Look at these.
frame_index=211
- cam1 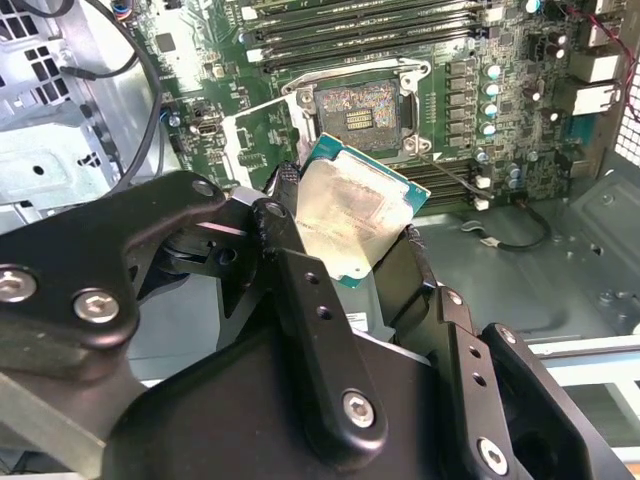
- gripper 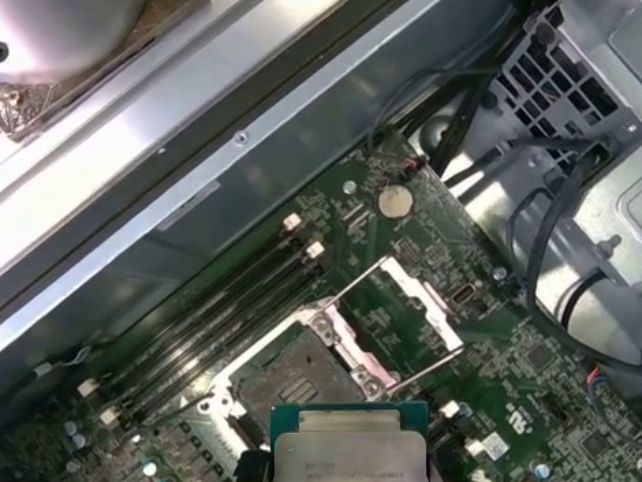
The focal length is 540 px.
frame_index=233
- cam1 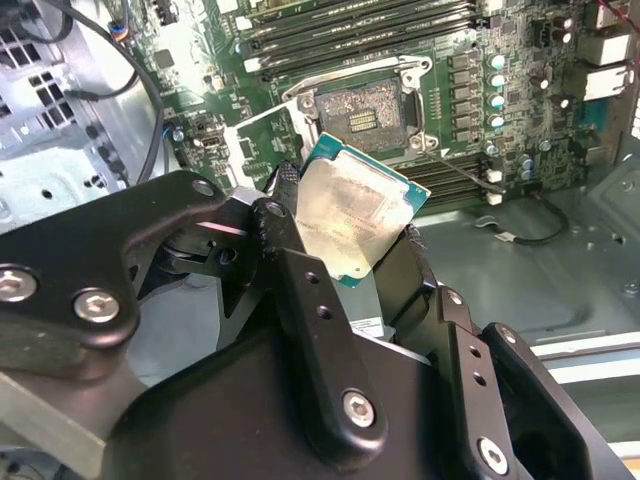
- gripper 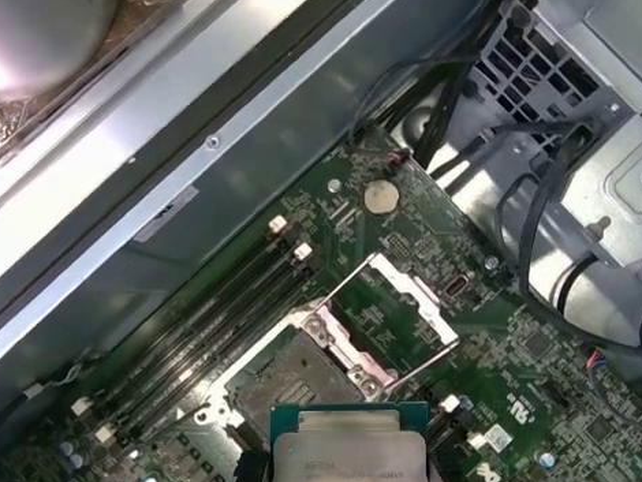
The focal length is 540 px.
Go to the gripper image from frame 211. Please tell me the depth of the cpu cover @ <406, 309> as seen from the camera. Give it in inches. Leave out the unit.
12.4
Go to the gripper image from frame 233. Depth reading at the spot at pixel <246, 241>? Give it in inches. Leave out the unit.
12.3
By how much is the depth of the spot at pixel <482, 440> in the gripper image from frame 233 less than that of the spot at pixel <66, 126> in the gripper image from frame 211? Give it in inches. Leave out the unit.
2.9
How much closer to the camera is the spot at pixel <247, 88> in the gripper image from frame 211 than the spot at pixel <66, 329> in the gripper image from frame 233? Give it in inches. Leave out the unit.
2.4
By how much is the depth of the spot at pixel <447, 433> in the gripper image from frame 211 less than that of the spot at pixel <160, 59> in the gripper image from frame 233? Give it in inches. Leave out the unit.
2.2
